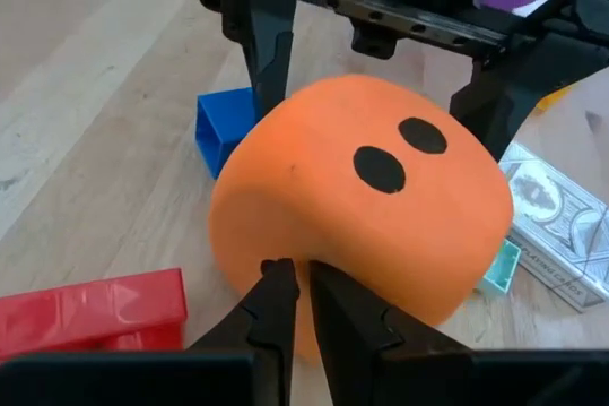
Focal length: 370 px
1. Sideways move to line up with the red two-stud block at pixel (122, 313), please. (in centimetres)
left 6 cm
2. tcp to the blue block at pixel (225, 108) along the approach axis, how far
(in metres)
0.08 m
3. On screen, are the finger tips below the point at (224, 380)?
no
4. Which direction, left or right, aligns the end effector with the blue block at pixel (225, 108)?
left
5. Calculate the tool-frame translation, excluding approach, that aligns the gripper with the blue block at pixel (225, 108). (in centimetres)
left 3 cm, then up 4 cm
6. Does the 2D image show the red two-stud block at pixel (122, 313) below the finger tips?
yes
